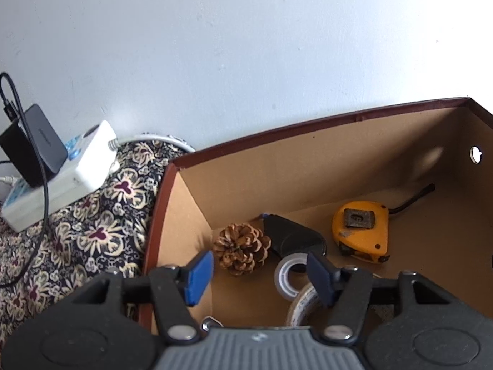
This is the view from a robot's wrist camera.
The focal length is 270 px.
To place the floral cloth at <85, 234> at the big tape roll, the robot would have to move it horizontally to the right in the image.
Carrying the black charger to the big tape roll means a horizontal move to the right in the frame.
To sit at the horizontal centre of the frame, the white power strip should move right.
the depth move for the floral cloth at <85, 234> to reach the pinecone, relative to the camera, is farther
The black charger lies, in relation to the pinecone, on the left side of it in the image.
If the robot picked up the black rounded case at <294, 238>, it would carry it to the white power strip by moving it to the left in the frame.
